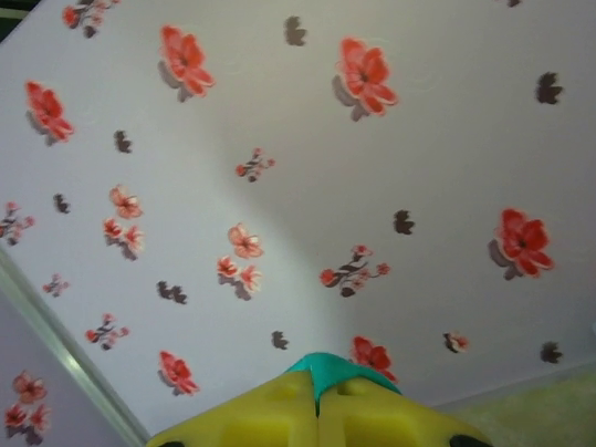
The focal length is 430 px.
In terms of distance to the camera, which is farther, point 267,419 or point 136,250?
point 136,250

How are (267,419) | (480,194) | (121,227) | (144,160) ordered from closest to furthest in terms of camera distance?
(267,419), (480,194), (144,160), (121,227)

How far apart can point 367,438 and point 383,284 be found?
665 mm

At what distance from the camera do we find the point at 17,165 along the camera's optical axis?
2.794 feet

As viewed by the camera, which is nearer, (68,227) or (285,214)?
(285,214)

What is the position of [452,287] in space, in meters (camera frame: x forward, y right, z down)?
(0.688, 0.250, 0.103)

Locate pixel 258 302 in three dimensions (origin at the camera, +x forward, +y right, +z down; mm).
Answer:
(803, -73, 147)

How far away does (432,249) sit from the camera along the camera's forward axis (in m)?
0.68

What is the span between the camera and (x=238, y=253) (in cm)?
77.9

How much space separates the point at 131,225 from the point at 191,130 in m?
0.24

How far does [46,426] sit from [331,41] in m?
0.91

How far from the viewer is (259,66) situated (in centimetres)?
65.4

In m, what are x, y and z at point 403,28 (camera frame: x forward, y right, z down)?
(0.581, 0.144, -0.267)

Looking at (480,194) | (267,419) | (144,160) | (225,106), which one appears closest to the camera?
(267,419)

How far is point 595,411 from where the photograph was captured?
575mm

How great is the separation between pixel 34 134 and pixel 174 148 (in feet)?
0.97

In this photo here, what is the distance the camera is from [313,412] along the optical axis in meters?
0.07

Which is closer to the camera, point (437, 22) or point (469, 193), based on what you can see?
point (437, 22)

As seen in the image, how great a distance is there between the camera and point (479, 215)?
63.8 centimetres

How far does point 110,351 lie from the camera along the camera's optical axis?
37.63 inches

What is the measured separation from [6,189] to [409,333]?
839 millimetres

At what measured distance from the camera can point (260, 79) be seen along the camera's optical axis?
2.165 feet
